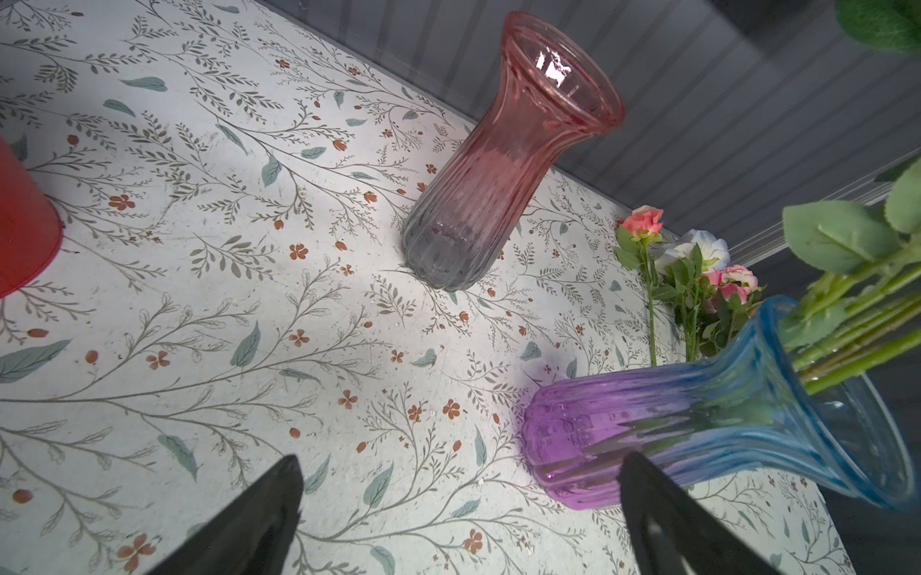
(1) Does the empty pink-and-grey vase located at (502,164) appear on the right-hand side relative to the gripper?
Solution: Yes.
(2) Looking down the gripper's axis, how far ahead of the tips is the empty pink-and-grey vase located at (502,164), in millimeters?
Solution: 194 millimeters.
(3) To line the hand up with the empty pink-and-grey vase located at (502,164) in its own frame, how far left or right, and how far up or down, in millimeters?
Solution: Right 35 millimeters, up 56 millimeters.
